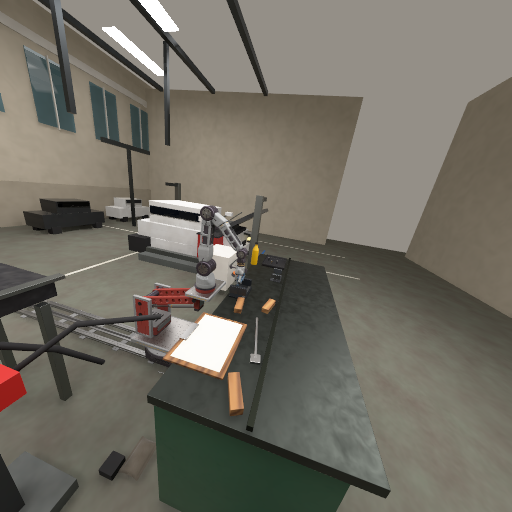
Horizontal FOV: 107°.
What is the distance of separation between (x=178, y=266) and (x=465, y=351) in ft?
15.27

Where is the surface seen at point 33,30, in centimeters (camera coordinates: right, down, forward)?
(-538.2, -545.4, 455.0)

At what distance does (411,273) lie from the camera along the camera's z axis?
219.69 inches

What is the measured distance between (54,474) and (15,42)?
824.2 centimetres

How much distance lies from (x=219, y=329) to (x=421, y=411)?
2044 mm

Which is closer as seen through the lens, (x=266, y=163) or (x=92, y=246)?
(x=92, y=246)

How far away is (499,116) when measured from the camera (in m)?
4.79

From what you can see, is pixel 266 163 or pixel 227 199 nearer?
pixel 266 163

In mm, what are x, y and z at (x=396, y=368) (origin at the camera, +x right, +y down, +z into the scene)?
(1578, 1264, 2113)

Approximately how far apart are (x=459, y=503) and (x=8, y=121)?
9.17 m

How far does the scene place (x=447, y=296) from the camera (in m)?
4.29

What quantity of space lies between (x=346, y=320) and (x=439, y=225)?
589.4 centimetres

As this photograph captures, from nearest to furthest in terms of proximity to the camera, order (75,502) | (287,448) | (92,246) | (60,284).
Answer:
(287,448), (75,502), (60,284), (92,246)

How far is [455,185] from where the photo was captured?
575.2 cm

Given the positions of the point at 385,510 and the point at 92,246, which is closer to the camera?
the point at 385,510

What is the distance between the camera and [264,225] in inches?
316.77

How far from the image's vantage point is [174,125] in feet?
25.48

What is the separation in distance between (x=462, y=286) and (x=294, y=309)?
609.3cm

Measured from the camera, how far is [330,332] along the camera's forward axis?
3.997 ft

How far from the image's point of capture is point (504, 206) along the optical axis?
423.1 centimetres

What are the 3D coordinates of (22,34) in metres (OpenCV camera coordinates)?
(-5.420, -5.141, 4.367)

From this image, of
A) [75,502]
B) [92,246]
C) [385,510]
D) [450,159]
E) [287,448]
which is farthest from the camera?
[450,159]

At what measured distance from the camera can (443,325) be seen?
3.10m
